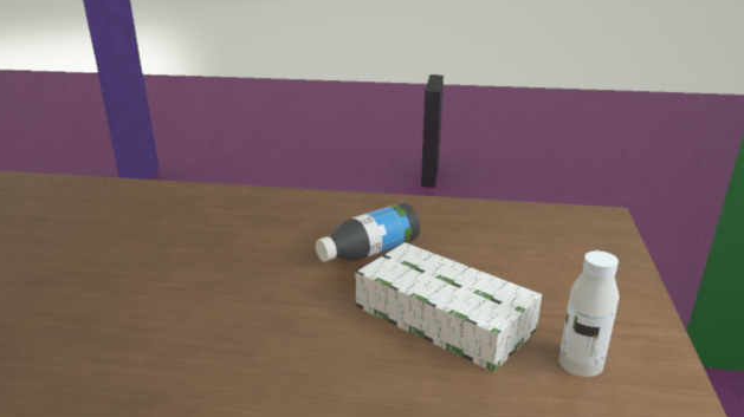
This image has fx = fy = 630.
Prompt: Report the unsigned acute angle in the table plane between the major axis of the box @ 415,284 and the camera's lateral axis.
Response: 40 deg

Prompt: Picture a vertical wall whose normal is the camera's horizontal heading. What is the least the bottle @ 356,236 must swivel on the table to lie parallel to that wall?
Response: 36 deg

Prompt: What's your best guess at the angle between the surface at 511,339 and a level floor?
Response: 90 deg

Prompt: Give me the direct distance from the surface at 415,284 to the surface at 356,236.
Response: 14.2 cm

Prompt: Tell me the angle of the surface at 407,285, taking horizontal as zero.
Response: 0 deg

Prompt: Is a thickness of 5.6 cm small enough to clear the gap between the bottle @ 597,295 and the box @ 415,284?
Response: No

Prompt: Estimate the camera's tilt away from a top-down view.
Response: 65 deg

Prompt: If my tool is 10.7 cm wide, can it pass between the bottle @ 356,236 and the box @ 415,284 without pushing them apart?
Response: No

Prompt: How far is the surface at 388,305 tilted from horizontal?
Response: 90 deg

